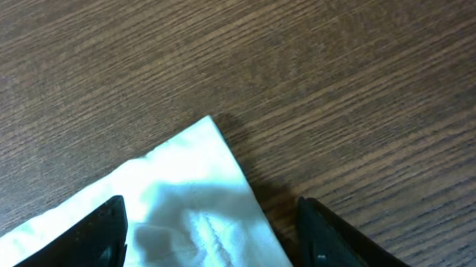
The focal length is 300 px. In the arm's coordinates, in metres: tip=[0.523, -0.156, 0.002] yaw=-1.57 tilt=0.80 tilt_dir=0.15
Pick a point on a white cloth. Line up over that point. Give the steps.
White cloth: at (199, 225)
Going straight down, the gripper lands at: (221, 211)
Gap right in the picture ≈ -0.008 m
Gap up in the picture ≈ -0.004 m
Picture right, in the arm's axes = (cos(yaw), sin(yaw)) = (cos(-1.57), sin(-1.57)) = (0.001, -1.000)
Picture up, in the arm's axes = (-sin(yaw), cos(yaw)) = (1.000, 0.001)
Move = gap right · picture right + gap up · picture up = -0.008 · (0.001, -1.000) + (-0.004) · (1.000, 0.001) = (-0.004, 0.008) m
Goal = tip + move = (0.523, -0.156) + (-0.004, 0.008) = (0.519, -0.148) m
Distance to move = √((-0.004)² + 0.008²) = 0.009 m
Already lined up (within 0.02 m)? 0.009 < 0.02, so yes
